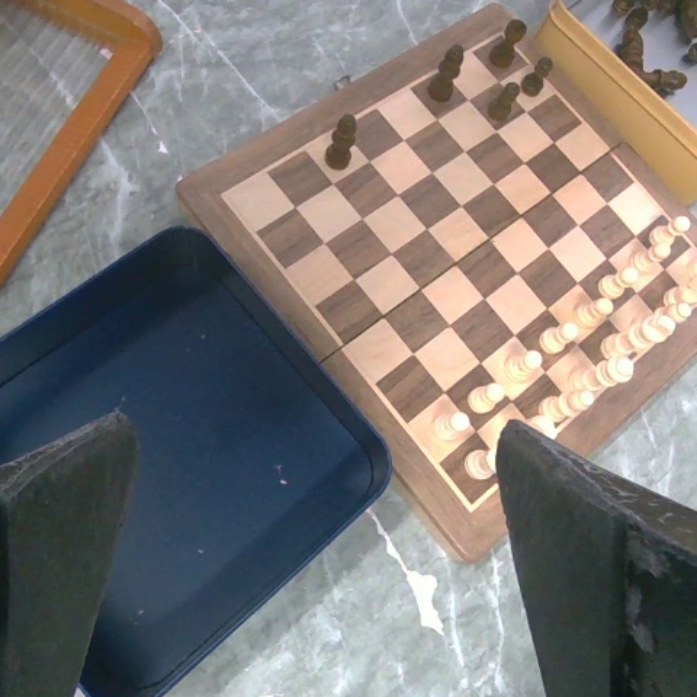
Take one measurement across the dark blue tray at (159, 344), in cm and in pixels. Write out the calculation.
Actual size ~ 19.8 cm
Edge pixels: (41, 314), (262, 601)
Apparent size = sqrt((262 - 41)**2 + (601 - 314)**2) = 362 px
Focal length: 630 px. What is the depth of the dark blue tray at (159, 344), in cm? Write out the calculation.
Distance = focal length * actual size / apparent size = 630 * 19.8 / 362 = 34.5 cm
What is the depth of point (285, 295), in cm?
37.8
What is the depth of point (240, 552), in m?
0.35
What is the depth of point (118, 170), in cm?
40.9
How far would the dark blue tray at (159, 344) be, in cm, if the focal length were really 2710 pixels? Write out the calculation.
Distance = focal length * actual size / apparent size = 2710 * 19.8 / 362 = 148.2 cm
